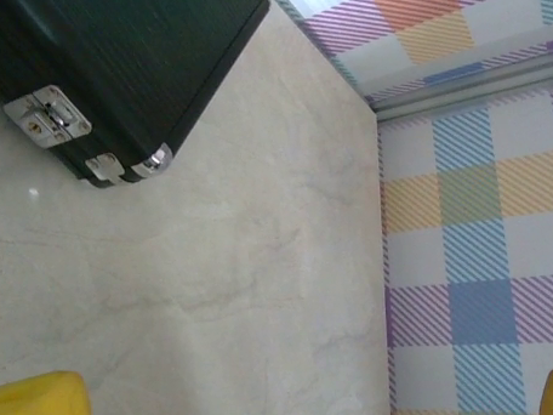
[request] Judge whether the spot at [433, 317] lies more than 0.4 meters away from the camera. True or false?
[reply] true
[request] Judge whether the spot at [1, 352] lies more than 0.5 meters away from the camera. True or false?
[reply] false
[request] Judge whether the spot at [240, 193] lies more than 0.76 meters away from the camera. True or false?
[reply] false
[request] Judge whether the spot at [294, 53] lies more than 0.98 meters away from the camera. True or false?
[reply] false
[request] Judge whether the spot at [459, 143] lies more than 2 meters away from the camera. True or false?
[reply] false
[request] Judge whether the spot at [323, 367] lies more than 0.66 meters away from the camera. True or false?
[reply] false
